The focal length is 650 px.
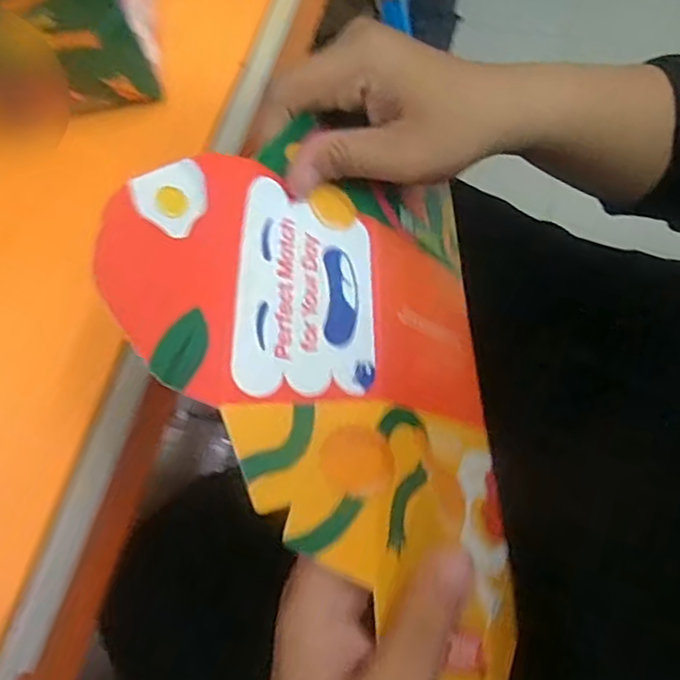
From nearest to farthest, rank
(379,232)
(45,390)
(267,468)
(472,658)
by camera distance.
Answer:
(267,468)
(472,658)
(379,232)
(45,390)

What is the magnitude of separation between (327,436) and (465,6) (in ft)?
5.249

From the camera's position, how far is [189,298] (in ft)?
0.771

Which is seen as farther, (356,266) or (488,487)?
(488,487)

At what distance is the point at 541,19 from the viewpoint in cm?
153.3

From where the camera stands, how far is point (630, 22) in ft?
4.808

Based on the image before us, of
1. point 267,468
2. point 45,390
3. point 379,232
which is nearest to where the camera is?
point 267,468

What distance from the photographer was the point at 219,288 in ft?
0.798

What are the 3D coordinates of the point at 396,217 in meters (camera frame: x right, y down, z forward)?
(0.028, -0.060, 0.307)

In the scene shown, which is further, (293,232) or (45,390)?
(45,390)

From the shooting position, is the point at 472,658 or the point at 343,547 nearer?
the point at 343,547

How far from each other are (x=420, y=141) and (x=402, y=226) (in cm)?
5.2

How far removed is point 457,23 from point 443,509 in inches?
49.20

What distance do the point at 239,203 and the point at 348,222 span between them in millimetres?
51

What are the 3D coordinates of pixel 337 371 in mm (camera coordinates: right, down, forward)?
(0, 11, 257)

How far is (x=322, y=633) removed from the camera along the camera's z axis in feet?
0.761

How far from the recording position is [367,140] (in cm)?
26.8

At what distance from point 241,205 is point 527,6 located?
5.133ft

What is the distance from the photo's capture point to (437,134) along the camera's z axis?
0.890 feet

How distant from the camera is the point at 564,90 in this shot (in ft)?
0.980

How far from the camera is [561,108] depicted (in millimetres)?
294

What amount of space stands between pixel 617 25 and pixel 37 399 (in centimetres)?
163.6

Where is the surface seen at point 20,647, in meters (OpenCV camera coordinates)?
(-0.122, 0.117, 0.289)
